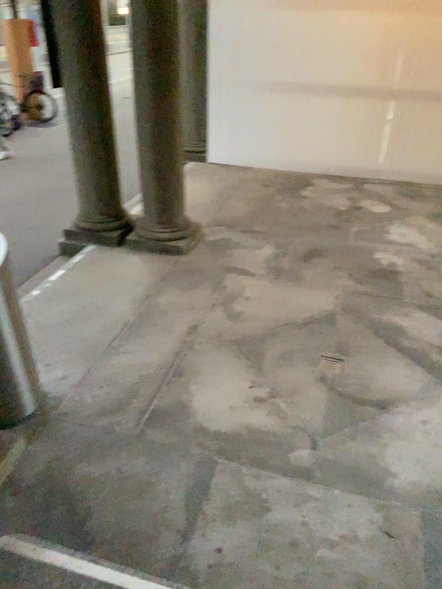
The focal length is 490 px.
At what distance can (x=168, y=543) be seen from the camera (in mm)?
2164

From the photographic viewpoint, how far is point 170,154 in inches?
171

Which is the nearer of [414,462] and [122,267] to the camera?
[414,462]

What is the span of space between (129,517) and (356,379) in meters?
1.63

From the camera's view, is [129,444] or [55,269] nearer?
[129,444]

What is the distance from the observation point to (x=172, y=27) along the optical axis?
12.7 feet

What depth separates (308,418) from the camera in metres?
2.83

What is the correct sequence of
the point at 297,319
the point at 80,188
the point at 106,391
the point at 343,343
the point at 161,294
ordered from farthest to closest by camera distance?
1. the point at 80,188
2. the point at 161,294
3. the point at 297,319
4. the point at 343,343
5. the point at 106,391

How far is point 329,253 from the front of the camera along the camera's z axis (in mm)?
4684

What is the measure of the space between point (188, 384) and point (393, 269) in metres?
2.35

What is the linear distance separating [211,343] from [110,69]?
8.28 feet

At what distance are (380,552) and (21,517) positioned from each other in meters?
1.64

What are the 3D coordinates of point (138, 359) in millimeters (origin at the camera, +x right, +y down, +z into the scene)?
(-550, 476, 3275)

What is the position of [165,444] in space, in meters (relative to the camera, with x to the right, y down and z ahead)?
(-0.29, 0.85, 2.65)

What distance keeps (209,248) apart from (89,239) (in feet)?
3.92

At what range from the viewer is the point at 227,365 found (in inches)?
127

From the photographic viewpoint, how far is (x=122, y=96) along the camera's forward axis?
422cm

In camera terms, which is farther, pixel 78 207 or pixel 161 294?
pixel 78 207

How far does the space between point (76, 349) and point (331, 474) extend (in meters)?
1.84

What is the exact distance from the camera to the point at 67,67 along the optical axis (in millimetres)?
4176

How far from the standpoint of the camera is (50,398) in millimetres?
2916

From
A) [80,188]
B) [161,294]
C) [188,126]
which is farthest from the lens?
[80,188]

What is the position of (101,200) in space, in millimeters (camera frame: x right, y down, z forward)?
(-1168, -865, 4797)
